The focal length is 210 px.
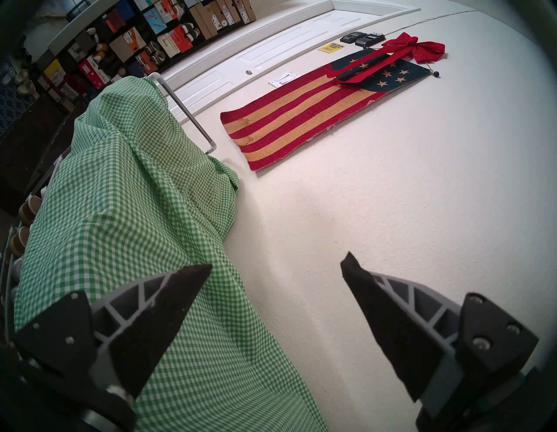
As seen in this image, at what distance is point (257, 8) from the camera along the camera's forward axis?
177.7cm

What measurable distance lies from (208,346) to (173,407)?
0.08 meters

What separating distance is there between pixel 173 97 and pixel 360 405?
0.76m

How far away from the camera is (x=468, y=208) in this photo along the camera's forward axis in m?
0.37

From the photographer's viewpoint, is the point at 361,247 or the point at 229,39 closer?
the point at 361,247

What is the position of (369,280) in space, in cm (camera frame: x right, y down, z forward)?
(3.9, 2.9, 8.5)

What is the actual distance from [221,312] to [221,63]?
181.4 centimetres

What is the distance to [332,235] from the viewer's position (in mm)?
444

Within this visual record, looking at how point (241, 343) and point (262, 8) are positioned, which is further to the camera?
point (262, 8)

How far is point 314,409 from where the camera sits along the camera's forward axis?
257mm

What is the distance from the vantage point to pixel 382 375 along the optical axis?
28.8 cm

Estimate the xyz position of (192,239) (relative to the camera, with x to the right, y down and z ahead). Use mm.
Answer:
(-111, 38, 278)

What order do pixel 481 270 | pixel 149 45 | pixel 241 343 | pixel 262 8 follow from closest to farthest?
pixel 241 343 → pixel 481 270 → pixel 149 45 → pixel 262 8

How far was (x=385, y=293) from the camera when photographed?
0.07 m

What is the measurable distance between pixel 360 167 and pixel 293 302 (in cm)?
35.4

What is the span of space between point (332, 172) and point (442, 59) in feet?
2.31

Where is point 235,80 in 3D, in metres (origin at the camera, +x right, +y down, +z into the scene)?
(-0.248, -0.799, 1.237)

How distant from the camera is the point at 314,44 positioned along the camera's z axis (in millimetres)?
956

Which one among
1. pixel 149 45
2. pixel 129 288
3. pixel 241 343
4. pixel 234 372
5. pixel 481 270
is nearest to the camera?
pixel 129 288

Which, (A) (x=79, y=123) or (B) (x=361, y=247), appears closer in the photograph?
(A) (x=79, y=123)

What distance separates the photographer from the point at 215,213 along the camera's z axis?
459 millimetres

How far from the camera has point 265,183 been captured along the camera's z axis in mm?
582

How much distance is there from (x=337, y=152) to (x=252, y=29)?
5.314ft
